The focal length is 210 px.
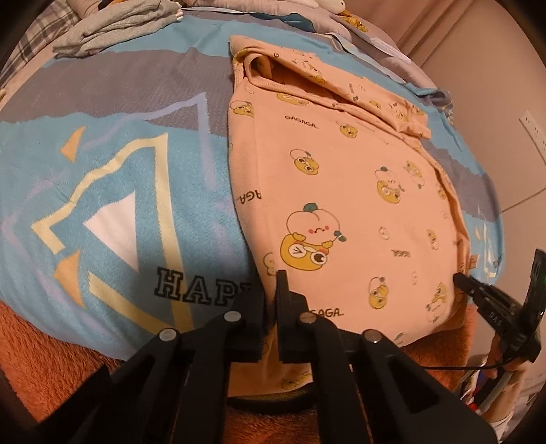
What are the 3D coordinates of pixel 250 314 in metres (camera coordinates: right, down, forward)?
(-0.009, 0.035, 0.076)

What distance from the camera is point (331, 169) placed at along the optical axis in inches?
6.48

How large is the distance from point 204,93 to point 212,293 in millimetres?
173

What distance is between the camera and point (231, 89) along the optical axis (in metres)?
0.176

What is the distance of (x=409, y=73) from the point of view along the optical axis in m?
0.471

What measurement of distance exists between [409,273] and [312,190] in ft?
0.382

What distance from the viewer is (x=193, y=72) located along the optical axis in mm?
173

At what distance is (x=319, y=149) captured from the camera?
0.170 meters

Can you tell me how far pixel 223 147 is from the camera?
0.143 meters

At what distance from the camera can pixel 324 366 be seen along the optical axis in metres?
0.048

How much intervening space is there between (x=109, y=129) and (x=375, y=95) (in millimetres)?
369

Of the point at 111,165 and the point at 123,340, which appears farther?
the point at 111,165

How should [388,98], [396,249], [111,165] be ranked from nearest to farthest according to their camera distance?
[111,165] → [396,249] → [388,98]

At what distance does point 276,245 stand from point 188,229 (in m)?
0.053

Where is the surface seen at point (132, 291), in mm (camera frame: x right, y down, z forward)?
(-75, 36, 89)

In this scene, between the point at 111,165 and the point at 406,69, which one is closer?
the point at 111,165

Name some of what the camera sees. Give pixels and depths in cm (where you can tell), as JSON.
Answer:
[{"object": "small peach-pink shirt", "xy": [344, 191], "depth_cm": 16.0}, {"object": "orange fuzzy blanket", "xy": [51, 351]}]

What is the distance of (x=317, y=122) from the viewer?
188 mm
